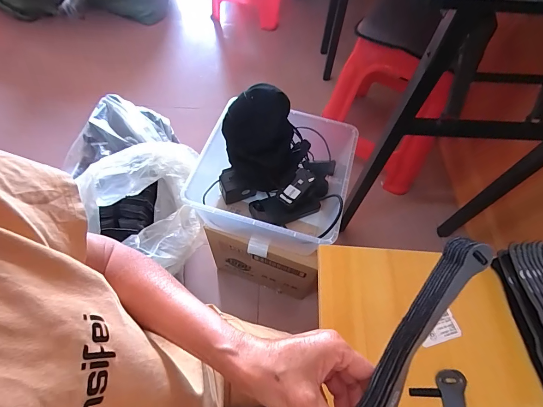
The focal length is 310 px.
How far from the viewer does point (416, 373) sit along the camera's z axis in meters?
0.390

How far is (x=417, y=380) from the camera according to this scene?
38.6 cm

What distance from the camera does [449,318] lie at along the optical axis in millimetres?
421

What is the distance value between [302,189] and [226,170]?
6.98 inches

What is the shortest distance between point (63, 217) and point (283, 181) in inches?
19.31

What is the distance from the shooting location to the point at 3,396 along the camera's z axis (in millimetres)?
148

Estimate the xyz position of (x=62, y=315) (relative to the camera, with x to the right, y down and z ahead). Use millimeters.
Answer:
(-129, 69, 192)

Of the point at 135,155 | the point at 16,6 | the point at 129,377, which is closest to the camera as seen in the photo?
the point at 129,377

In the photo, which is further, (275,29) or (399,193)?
(275,29)

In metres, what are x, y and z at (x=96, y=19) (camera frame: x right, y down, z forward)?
(-0.954, -1.007, 1.699)

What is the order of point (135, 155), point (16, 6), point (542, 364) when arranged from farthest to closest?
1. point (16, 6)
2. point (135, 155)
3. point (542, 364)

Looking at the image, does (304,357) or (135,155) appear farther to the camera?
(135,155)

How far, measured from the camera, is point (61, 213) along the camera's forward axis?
25.4 centimetres

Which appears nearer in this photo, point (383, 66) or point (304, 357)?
point (304, 357)

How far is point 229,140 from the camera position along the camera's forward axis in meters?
0.686

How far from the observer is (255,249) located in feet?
2.275

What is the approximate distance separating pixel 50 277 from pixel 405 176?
109.3 centimetres

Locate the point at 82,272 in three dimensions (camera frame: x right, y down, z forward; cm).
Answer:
(-13.7, 5.0, 22.6)

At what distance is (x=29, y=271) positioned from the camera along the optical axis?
0.186m

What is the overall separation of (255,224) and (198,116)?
0.924 metres

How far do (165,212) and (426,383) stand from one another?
675mm

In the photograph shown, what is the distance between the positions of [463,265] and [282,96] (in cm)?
53.0

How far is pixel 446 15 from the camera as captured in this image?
16.50 inches
